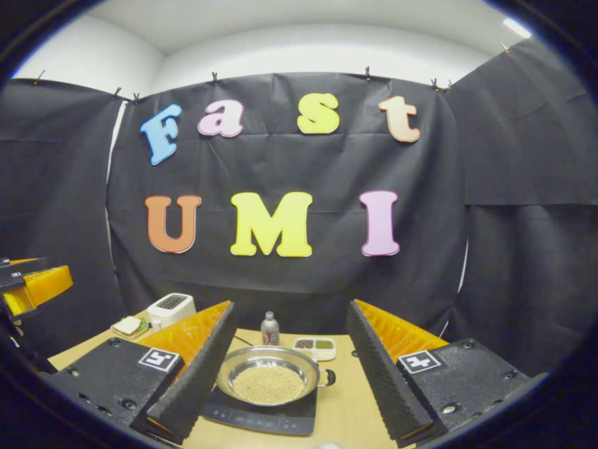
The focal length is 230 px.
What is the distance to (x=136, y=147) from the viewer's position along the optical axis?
951 millimetres

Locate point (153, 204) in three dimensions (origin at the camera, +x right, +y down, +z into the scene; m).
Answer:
(-0.719, -0.108, 0.933)

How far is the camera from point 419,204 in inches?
33.71

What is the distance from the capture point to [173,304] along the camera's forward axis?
709 mm

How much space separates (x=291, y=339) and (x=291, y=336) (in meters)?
0.026

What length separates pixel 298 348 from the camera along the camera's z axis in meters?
0.705

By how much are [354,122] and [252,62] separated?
789 mm

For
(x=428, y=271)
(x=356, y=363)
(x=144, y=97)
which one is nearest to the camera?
(x=356, y=363)

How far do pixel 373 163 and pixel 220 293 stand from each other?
0.927 metres

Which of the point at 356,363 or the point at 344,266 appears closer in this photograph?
the point at 356,363

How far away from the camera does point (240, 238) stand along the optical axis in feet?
2.998

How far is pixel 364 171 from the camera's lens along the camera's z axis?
2.885ft

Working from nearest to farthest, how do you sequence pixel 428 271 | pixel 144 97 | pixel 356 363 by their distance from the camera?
pixel 356 363
pixel 428 271
pixel 144 97

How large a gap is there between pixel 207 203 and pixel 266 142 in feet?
1.332

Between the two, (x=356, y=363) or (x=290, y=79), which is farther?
(x=290, y=79)

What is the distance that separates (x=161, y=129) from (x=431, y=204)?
1.435 m

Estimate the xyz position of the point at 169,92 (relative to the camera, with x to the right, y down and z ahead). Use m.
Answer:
(-0.800, -0.927, 0.969)

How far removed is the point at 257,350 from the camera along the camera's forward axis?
0.558m

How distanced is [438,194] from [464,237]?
260 millimetres

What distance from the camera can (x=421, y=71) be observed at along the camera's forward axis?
0.856 metres

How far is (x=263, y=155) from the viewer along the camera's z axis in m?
0.927

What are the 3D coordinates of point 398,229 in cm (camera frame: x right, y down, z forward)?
(40.9, 2.2, 85.3)
